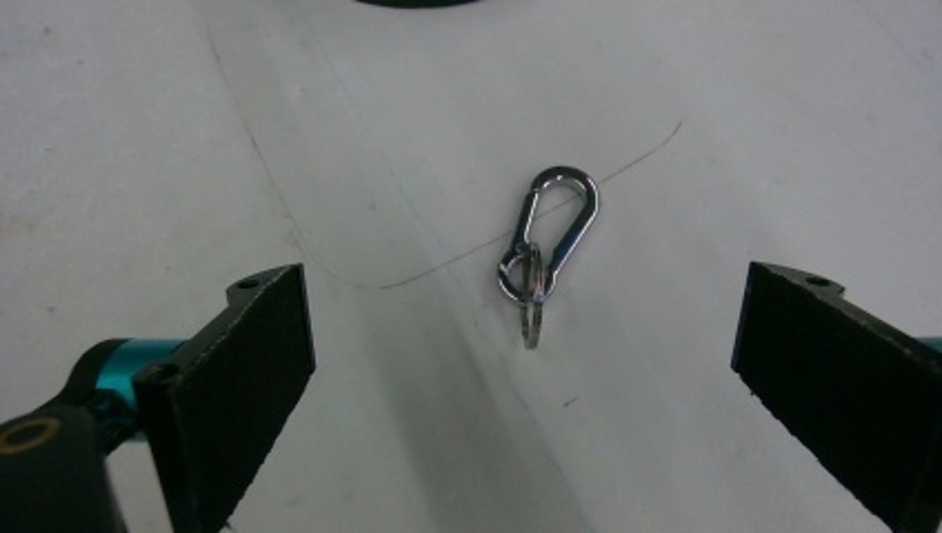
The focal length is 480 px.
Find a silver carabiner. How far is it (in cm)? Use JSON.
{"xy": [532, 294], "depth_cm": 15.0}
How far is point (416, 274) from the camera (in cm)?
15.3
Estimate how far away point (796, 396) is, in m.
0.082
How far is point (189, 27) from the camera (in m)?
0.180
